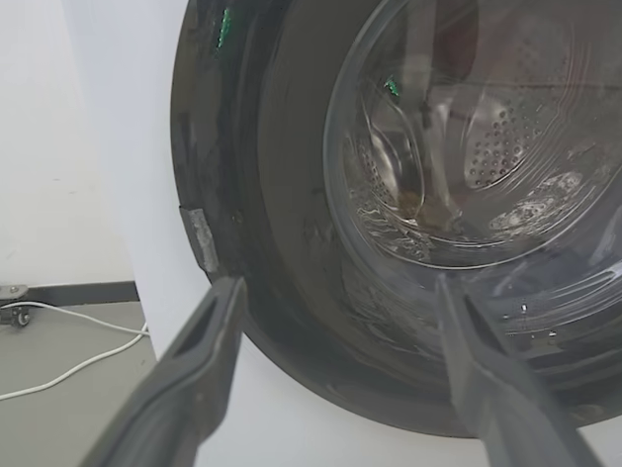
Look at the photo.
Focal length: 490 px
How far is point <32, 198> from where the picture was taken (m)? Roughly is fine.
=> Point <32, 198> has a depth from the camera of 1.05 metres.
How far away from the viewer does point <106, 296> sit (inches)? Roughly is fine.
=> Seen from the camera, point <106, 296> lies at a depth of 46 inches.
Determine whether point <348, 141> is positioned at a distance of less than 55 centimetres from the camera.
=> Yes.
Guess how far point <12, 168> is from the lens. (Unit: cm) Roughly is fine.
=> Point <12, 168> sits 102 centimetres from the camera.
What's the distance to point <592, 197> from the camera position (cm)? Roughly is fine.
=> Point <592, 197> has a depth from the camera of 40 centimetres.
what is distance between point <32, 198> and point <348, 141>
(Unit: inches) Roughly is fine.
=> Taking depth into account, point <32, 198> and point <348, 141> are 36 inches apart.
